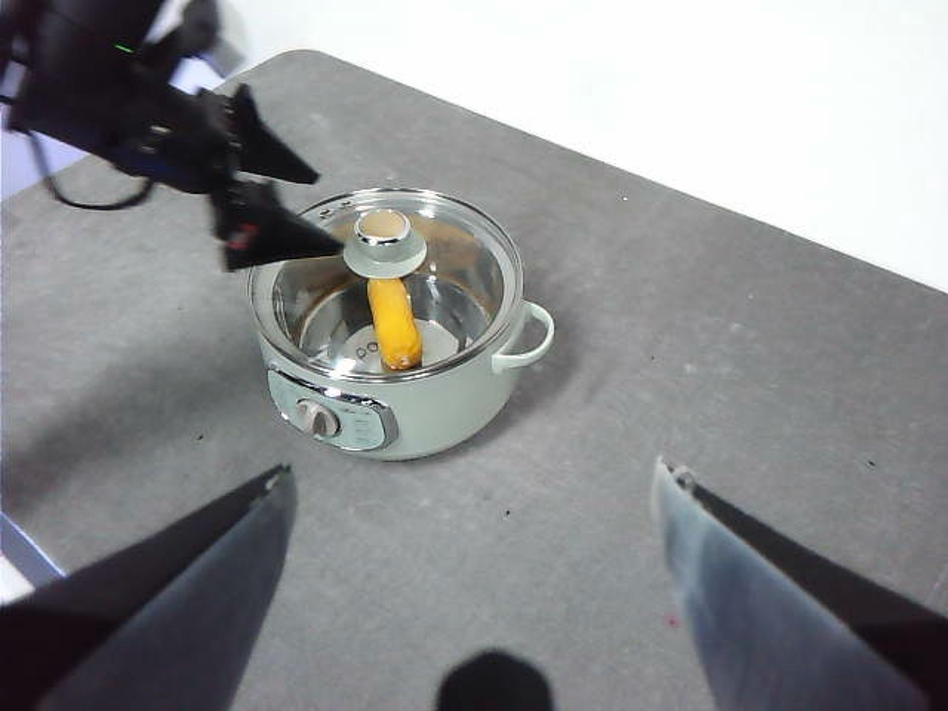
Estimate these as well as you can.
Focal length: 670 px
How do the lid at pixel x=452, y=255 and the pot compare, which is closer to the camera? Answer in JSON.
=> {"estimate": "pot"}
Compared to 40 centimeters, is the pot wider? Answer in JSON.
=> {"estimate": false}
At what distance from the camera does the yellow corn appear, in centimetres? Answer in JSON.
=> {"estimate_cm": 59.7}
